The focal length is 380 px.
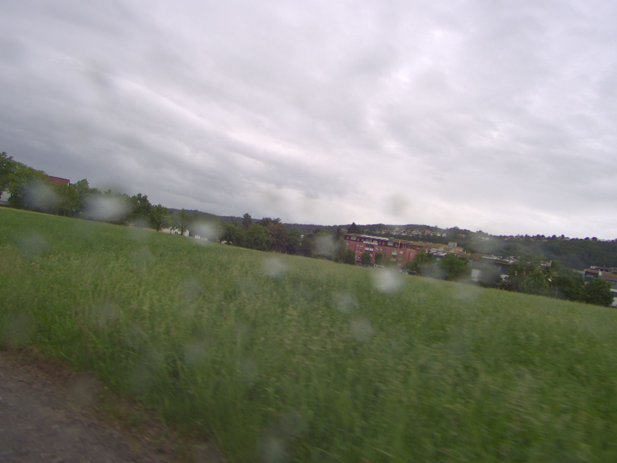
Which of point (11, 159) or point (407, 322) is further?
point (11, 159)

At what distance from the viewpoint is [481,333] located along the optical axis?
5596 mm

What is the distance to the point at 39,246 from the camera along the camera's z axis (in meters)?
10.1

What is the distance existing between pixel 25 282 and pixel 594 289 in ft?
321

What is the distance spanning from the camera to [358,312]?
7.02 metres

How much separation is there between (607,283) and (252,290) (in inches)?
3803

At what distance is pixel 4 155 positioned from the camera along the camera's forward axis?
7582 centimetres

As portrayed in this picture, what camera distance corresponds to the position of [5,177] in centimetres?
7481

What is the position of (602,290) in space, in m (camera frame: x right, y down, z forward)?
(59.18, 11.54, 79.01)

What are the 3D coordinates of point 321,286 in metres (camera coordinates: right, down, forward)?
(0.35, 1.45, 10.31)

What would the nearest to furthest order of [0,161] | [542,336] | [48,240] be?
1. [542,336]
2. [48,240]
3. [0,161]

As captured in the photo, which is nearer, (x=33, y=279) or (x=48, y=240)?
(x=33, y=279)

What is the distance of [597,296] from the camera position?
3113 inches

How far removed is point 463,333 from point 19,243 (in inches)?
440

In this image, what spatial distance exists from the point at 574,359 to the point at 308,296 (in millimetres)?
4980

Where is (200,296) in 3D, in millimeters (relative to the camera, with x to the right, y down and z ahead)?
(-1998, 1155, 6925)

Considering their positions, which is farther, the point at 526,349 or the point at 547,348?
the point at 526,349

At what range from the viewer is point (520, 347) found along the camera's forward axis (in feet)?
18.0

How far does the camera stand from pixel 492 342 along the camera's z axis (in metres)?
6.11

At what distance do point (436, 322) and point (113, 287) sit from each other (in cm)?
490

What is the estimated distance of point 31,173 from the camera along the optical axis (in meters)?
77.6

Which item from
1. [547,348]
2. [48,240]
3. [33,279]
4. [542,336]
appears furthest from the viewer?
[48,240]

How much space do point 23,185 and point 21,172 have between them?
112 inches
